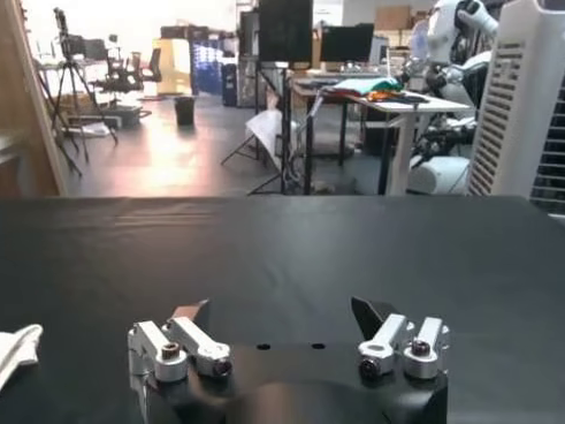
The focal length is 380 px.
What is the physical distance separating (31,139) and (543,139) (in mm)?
1484

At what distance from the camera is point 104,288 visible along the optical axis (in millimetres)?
400

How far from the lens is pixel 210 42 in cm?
624.6

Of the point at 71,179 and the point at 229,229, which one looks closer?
the point at 229,229

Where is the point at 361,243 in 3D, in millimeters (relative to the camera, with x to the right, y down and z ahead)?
(103, 42, 502)

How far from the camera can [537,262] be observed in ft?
1.540

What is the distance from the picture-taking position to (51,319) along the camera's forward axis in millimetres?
355

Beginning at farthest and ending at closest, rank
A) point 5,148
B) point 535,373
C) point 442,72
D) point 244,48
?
point 244,48 → point 442,72 → point 5,148 → point 535,373

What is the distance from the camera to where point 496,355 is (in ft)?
1.080

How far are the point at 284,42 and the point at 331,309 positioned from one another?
2.026 m

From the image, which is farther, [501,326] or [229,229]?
[229,229]

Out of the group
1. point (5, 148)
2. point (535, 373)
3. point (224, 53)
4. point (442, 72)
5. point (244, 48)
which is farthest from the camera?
point (224, 53)

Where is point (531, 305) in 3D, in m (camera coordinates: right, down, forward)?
(0.252, 0.095, 0.393)

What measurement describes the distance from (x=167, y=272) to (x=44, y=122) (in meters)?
0.861

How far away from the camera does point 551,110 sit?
1004mm

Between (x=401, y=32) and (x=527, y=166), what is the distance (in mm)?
6392

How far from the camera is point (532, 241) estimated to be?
0.518 metres

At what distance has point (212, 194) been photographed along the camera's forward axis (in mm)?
2905

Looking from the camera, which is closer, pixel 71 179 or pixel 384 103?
pixel 384 103

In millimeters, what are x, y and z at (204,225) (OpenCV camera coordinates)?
(-113, 19, 540)

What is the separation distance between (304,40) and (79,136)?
10.843 feet

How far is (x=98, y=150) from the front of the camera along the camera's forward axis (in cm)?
396.2

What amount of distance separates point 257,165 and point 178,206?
9.856 feet
